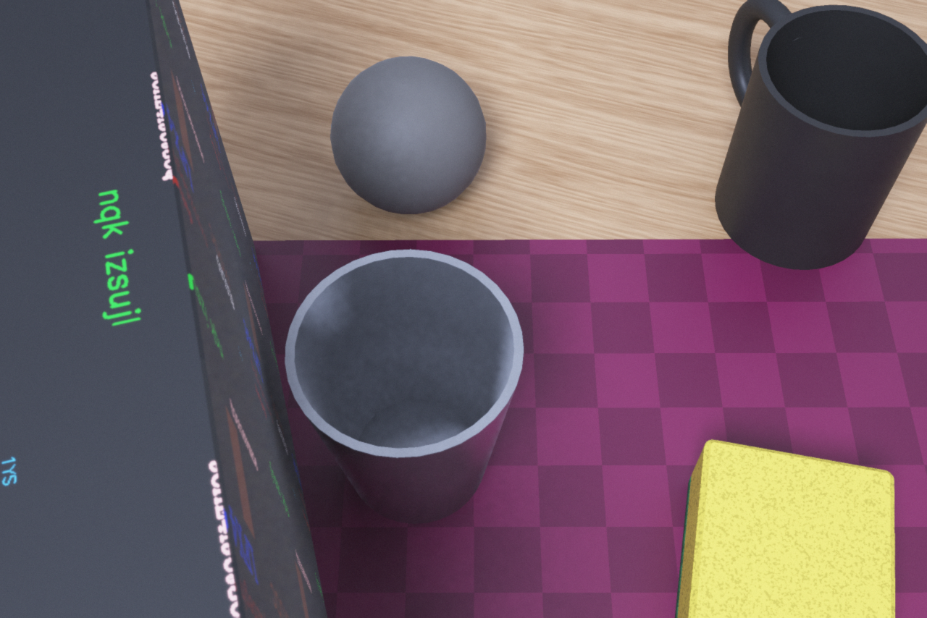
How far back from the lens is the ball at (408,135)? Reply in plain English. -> By my estimate, the ball at (408,135) is 423 millimetres from the camera.
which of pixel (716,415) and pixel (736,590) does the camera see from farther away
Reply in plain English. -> Of pixel (716,415) and pixel (736,590), the more remote from the camera is pixel (716,415).
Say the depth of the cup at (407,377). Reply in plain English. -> Looking through the camera, the cup at (407,377) is about 409 millimetres away.
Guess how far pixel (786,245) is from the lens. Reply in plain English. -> Relative to the camera, pixel (786,245) sits at a depth of 444 millimetres.
